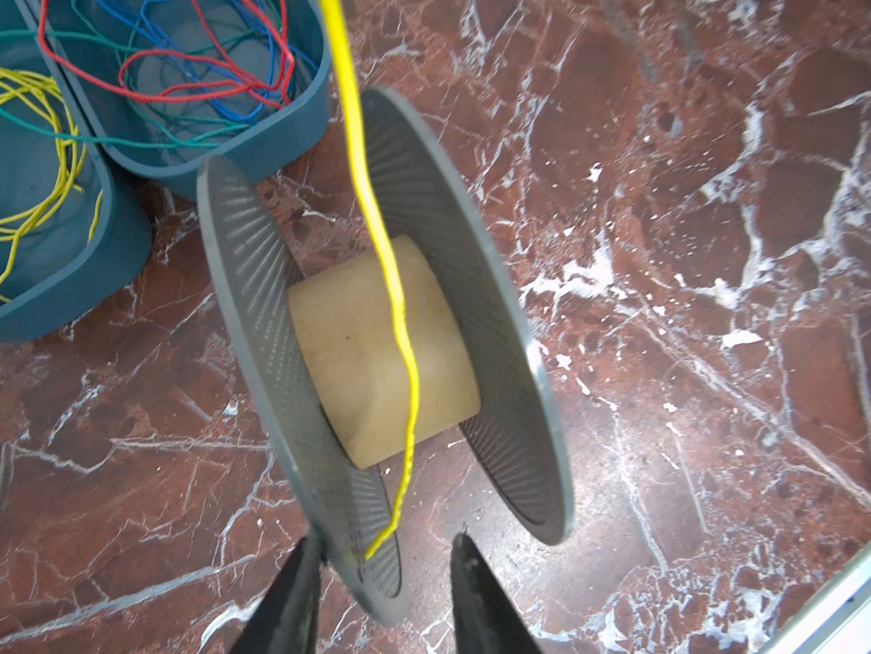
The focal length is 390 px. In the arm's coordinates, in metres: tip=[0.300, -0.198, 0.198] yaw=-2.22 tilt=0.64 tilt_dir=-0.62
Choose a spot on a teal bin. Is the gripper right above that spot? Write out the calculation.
Teal bin: pixel (101, 263)
Where the gripper would land: (390, 459)
Offset right in the picture ~ -0.187 m
Offset up in the picture ~ 0.123 m
Picture right, in the arm's axes = (cos(yaw), sin(yaw)) = (cos(-2.22), sin(-2.22)) = (-0.605, -0.797)
Picture up, in the arm's axes = (-sin(yaw), cos(yaw)) = (0.797, -0.605)
Move = offset right * picture right + offset up * picture up = -0.187 * (-0.605, -0.797) + 0.123 * (0.797, -0.605) = (0.211, 0.075) m
Target = tip + move = (0.300, -0.198) + (0.211, 0.075) = (0.511, -0.123) m
Length of the move = sqrt(0.211**2 + 0.075**2) = 0.224 m
Lined up (within 0.02 m)? 0.224 >= 0.02, so no
